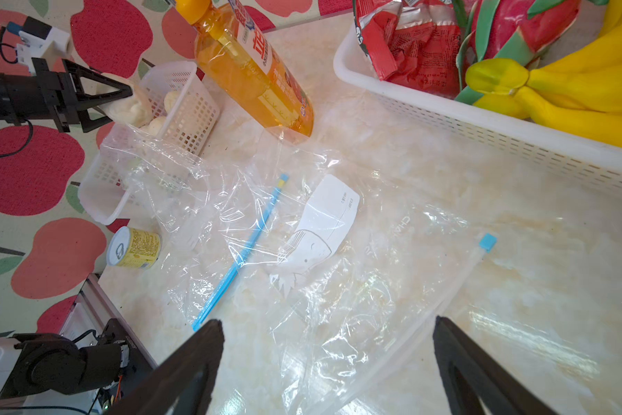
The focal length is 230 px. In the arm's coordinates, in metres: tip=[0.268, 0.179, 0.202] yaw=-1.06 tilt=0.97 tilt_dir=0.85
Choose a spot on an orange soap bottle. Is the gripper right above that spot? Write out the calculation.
Orange soap bottle: at (237, 58)
Spot straight below the gripper: (404, 322)
Gap right in the image ≈ -0.133 m
Gap up in the image ≈ 0.267 m
Image right, in the arm's axes = (cos(yaw), sin(yaw)) = (cos(-1.06), sin(-1.06)) = (0.489, -0.872)
Image up, in the arm's axes = (-sin(yaw), cos(yaw)) = (0.872, 0.489)
Move = gap right * image right + gap up * image up = -0.133 * (0.489, -0.872) + 0.267 * (0.872, 0.489) = (0.168, 0.247) m
New position = tip + move = (0.268, 0.179) + (0.168, 0.247) = (0.436, 0.426) m
Distance to move = sqrt(0.168^2 + 0.247^2) = 0.299 m
Lined up (within 0.02 m)? 0.299 >= 0.02, so no
